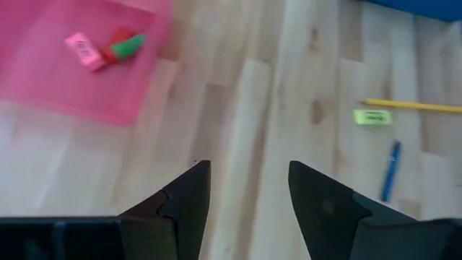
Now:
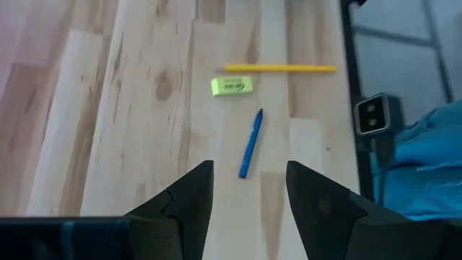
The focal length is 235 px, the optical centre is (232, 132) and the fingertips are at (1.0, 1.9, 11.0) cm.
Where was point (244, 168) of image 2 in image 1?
[385, 193]
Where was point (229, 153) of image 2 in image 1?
[372, 177]
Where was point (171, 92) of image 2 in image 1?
[323, 117]
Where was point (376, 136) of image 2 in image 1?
out of view
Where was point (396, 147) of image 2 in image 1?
out of view
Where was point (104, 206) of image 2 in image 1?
[274, 207]
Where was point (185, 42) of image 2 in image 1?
[332, 76]
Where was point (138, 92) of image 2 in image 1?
[297, 115]
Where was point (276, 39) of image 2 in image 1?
[408, 78]
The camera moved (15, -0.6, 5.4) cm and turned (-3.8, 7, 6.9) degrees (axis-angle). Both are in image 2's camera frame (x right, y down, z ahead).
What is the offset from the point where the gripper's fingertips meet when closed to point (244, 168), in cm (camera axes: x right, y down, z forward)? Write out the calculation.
Same point in image 1: (385, 193)
Lens distortion: small
Corrected for the turn = (385, 193) rotated by (3.8, -7, -6.9) degrees = (350, 158)
Disparity in x = 350 - 244 = 106 px
Pixels from centre = 350 - 232 = 118 px
Depth = (focal length * move right - pixels from centre * move ahead) / disparity = (235 * 15 - 118 * 5.4) / 106 = (3525 - 637.2) / 106 = 2887.8 / 106 = 27.2 cm
Right of the camera = (x - centre x) * depth / focal length = (244 - 232) * 27.2 / 235 = 1.4 cm
Down from the camera = (y - centre y) * depth / focal length = (168 - 132) * 27.2 / 235 = 4.2 cm
Offset = (right, down, depth) - fingertips = (1.4, 4.2, 27.2) - (1.0, 1.9, 11.0) = (0.4, 2.3, 16.2) cm
Would the fingertips close on that exact spot? no
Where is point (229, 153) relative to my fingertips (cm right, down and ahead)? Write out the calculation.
Same point in image 1: (372, 177)
Lens distortion: small
Corrected for the turn = (372, 177) rotated by (3.8, -7, -6.9) degrees = (338, 145)
Disparity in x = 338 - 229 = 109 px
Pixels from centre = 338 - 232 = 106 px
Depth = (focal length * move right - pixels from centre * move ahead) / disparity = (235 * 15 - 106 * 5.4) / 109 = (3525 - 572.4) / 109 = 2952.6 / 109 = 27.1 cm
Right of the camera = (x - centre x) * depth / focal length = (229 - 232) * 27.1 / 235 = -0.3 cm
Down from the camera = (y - centre y) * depth / focal length = (153 - 132) * 27.1 / 235 = 2.4 cm
Offset = (right, down, depth) - fingertips = (-0.3, 2.4, 27.1) - (1.0, 1.9, 11.0) = (-1.3, 0.5, 16.1) cm
Would the fingertips close on that exact spot? no
